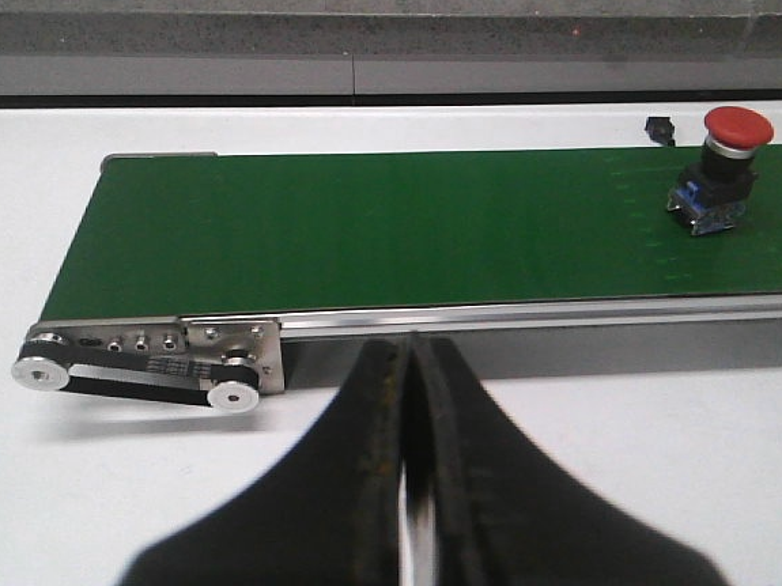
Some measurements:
Camera-to-red button range?
0.385 m
Edge to edge, how wide is the red button?
0.036 m
